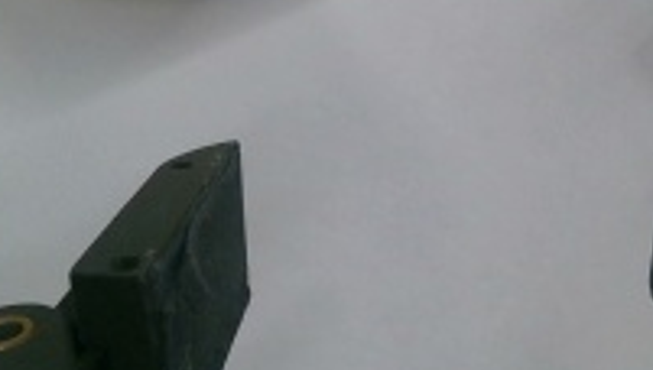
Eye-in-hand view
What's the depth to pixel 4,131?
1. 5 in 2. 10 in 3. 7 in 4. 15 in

3

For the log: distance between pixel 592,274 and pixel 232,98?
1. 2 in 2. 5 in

2

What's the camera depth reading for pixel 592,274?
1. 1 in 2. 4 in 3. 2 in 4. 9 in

4

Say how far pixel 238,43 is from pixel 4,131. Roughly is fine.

3 in

